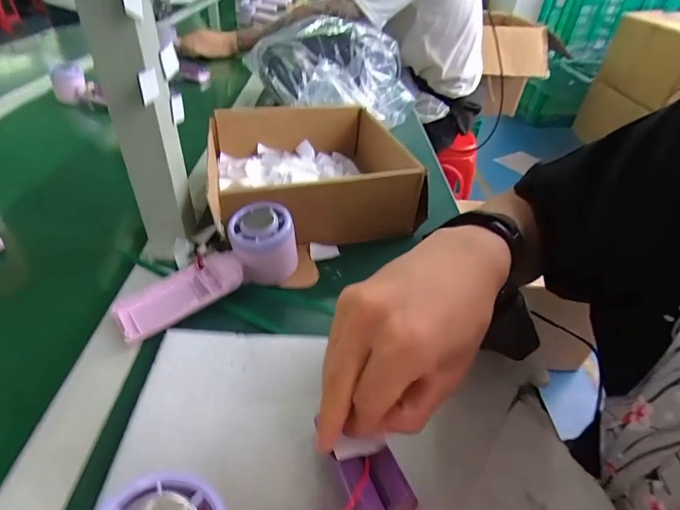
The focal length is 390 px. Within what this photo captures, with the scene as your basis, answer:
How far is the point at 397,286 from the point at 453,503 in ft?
0.43

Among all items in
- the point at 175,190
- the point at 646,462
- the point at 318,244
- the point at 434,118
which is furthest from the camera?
the point at 434,118

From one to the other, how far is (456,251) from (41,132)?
2.643 feet

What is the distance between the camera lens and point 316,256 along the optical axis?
1.285 ft

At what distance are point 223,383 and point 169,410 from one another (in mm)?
39

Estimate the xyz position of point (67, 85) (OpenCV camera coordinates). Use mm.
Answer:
(-485, -301, 668)

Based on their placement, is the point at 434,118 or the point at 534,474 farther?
the point at 434,118

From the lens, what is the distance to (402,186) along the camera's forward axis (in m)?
0.39

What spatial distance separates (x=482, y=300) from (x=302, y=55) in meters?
0.58

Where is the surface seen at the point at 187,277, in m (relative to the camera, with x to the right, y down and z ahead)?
(-0.135, 0.020, 0.333)

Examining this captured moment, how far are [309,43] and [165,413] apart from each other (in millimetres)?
604

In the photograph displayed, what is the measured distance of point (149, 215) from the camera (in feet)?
1.24

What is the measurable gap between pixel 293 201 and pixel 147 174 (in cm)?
13.7

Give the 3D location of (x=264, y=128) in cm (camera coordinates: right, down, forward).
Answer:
(-10.2, -16.7, 52.3)

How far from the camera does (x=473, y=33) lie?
3.832ft

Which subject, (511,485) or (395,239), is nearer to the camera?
(511,485)

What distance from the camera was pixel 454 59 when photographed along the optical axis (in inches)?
46.55

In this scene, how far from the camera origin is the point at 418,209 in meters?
0.42

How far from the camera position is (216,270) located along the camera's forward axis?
0.33 meters

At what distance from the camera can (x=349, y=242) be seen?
0.41 m

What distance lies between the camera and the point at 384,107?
0.66 metres

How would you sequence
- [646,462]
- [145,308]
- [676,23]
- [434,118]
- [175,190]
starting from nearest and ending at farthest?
[646,462], [145,308], [175,190], [434,118], [676,23]

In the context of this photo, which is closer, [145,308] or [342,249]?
[145,308]
